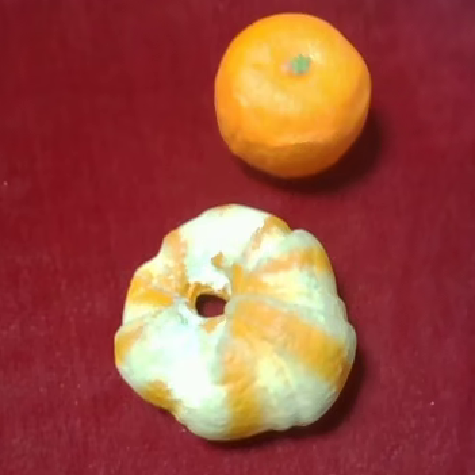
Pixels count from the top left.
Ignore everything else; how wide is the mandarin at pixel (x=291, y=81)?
7.1 centimeters
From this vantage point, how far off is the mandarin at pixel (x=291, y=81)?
36.6 centimeters
